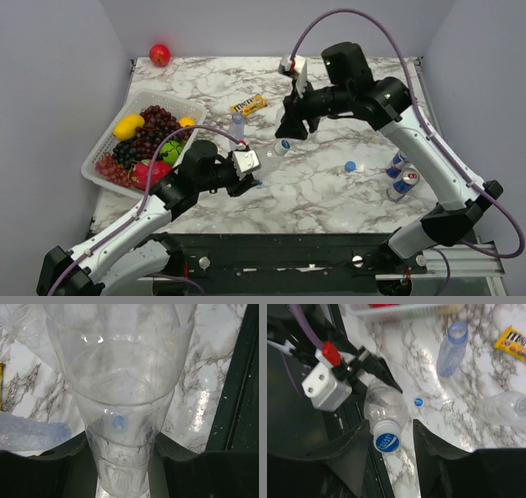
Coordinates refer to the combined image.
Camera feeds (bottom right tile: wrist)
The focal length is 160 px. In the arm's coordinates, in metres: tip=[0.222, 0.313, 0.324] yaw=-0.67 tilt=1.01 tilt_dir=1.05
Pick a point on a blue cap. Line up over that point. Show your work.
Blue cap: at (387, 442)
Going straight down, the gripper lands at: (397, 422)
Error right in the image ≈ -0.009 m
Error up in the image ≈ -0.020 m
Image right, in the arm's axes = (cos(yaw), sin(yaw)) = (cos(-0.67), sin(-0.67)) = (0.784, -0.621)
Image up, in the arm's axes = (-sin(yaw), cos(yaw)) = (0.621, 0.784)
Move = error right × image right + error up × image up = -0.009 × (0.784, -0.621) + (-0.020) × (0.621, 0.784) = (-0.019, -0.010) m
Goal = tip + move = (0.222, 0.313) + (-0.019, -0.010) = (0.203, 0.303) m
Length of the move = √((-0.019)² + (-0.010)²) = 0.021 m
Lined up already (within 0.02 m)? 0.021 ≥ 0.02, so no
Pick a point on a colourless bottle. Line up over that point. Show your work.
Colourless bottle: at (385, 407)
Going straight down, the gripper lands at: (397, 422)
Error right in the image ≈ -0.017 m
Error up in the image ≈ 0.018 m
Image right, in the arm's axes = (cos(yaw), sin(yaw)) = (cos(-0.67), sin(-0.67)) = (0.784, -0.621)
Image up, in the arm's axes = (-sin(yaw), cos(yaw)) = (0.621, 0.784)
Move = error right × image right + error up × image up = -0.017 × (0.784, -0.621) + 0.018 × (0.621, 0.784) = (-0.002, 0.025) m
Goal = tip + move = (0.222, 0.313) + (-0.002, 0.025) = (0.220, 0.338) m
Length of the move = √((-0.002)² + 0.025²) = 0.025 m
Lined up already (within 0.02 m)? 0.025 ≥ 0.02, so no
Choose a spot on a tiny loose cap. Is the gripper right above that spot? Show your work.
Tiny loose cap: at (418, 401)
Going straight down, the gripper lands at: (397, 422)
Error right in the image ≈ -0.003 m
Error up in the image ≈ 0.056 m
Image right, in the arm's axes = (cos(yaw), sin(yaw)) = (cos(-0.67), sin(-0.67)) = (0.784, -0.621)
Image up, in the arm's axes = (-sin(yaw), cos(yaw)) = (0.621, 0.784)
Move = error right × image right + error up × image up = -0.003 × (0.784, -0.621) + 0.056 × (0.621, 0.784) = (0.032, 0.046) m
Goal = tip + move = (0.222, 0.313) + (0.032, 0.046) = (0.254, 0.359) m
Length of the move = √(0.032² + 0.046²) = 0.056 m
Lined up (within 0.02 m)? 0.056 ≥ 0.02, so no
